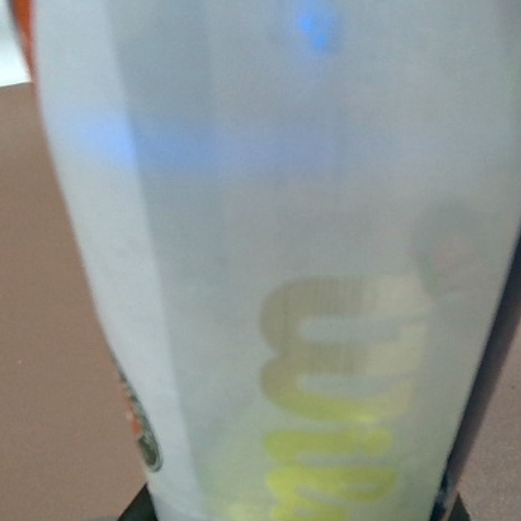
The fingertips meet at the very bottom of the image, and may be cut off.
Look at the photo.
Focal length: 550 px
gap between jaw tips and the can seen at (x=308, y=271)? (in centimetres) Answer in JSON. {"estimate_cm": 12.0}
